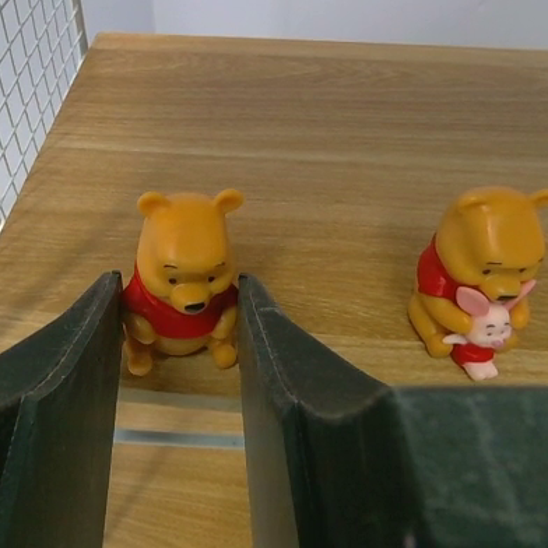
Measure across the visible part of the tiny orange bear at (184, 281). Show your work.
Physical size ≈ 2.6 cm
Edges: (130, 279), (234, 284)
Apparent size = √((234 - 130)² + (284 - 279)²) = 104 px
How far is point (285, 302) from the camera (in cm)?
16.5
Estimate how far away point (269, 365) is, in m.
0.086
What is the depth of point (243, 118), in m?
0.228
